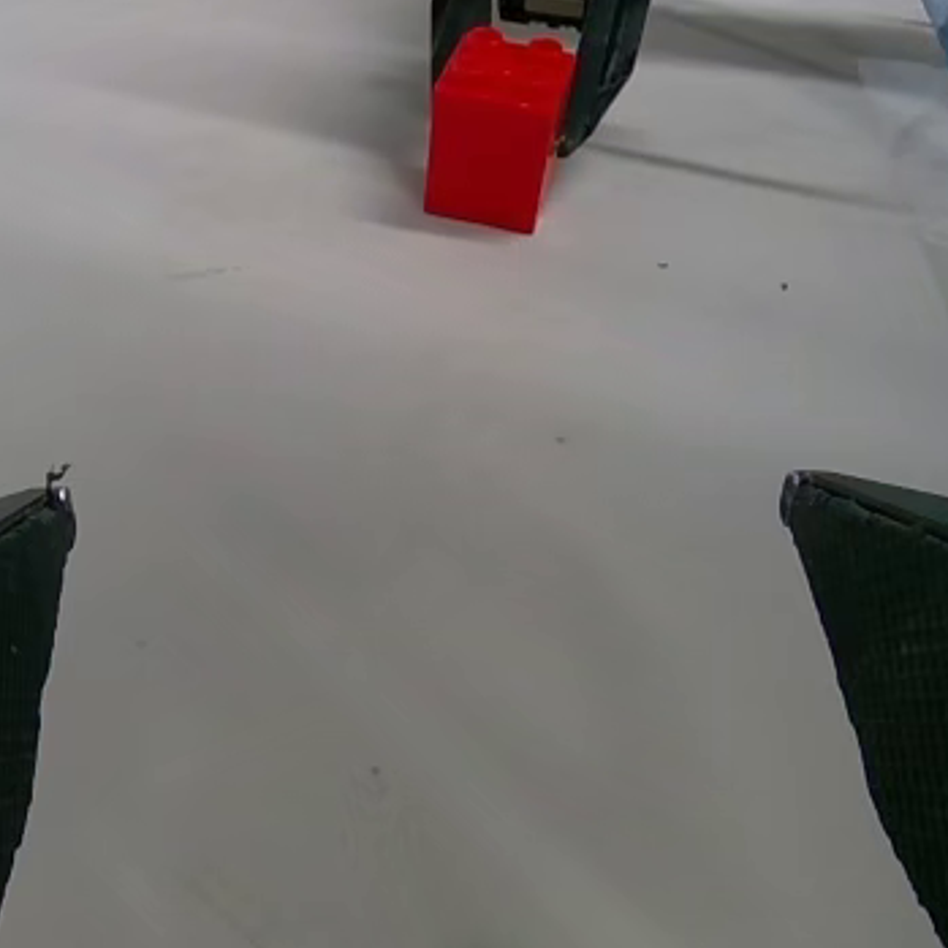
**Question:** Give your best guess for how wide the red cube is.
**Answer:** 3.1 cm

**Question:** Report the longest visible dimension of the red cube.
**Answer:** 4.7 cm

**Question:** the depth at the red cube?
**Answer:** 26.5 cm

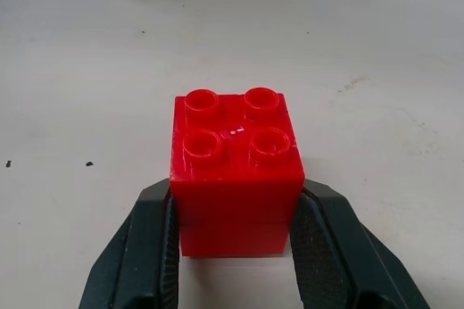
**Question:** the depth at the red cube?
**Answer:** 7.9 cm

